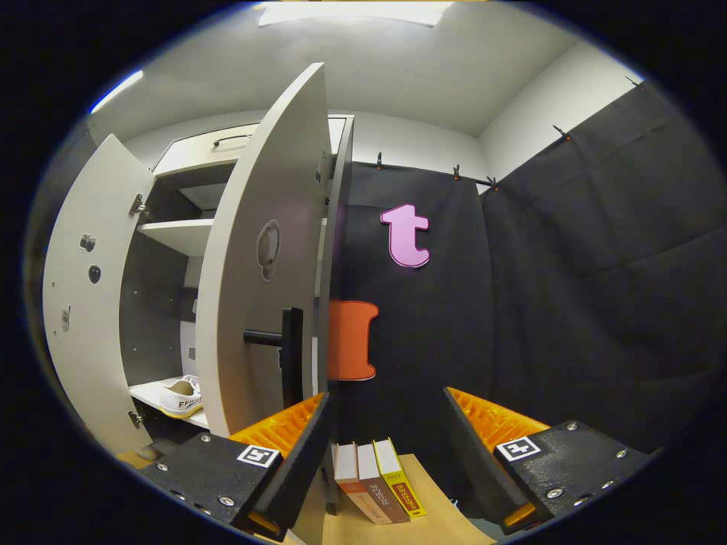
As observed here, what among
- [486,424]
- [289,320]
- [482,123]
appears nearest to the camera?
[486,424]

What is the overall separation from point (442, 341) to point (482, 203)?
705mm

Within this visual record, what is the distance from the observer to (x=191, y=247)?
21.47 inches

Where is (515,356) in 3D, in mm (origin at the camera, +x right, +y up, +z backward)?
(502, -316, -644)

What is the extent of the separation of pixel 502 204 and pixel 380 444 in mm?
1051

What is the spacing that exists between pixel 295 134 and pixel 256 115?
6.781 feet

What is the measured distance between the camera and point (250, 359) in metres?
0.134

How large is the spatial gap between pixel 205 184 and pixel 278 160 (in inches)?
19.79

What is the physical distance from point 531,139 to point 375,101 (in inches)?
48.19

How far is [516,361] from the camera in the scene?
0.630 metres

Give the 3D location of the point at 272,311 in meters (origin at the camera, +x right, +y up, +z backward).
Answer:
(-0.076, -0.036, -0.187)

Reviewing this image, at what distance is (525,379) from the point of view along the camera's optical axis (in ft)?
1.862

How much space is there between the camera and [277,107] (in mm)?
138

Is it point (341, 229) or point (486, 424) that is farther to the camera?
point (341, 229)

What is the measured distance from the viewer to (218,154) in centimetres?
40.9

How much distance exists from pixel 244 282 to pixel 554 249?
794 mm

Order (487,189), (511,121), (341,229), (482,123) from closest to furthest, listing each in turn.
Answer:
(341,229), (487,189), (511,121), (482,123)

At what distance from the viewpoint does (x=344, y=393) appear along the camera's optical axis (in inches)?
28.00

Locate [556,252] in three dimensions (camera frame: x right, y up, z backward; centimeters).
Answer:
(58.6, 7.5, -56.4)

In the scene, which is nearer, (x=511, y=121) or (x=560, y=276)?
(x=560, y=276)

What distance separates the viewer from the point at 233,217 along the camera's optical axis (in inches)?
4.36

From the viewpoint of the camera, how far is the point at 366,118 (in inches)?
62.55
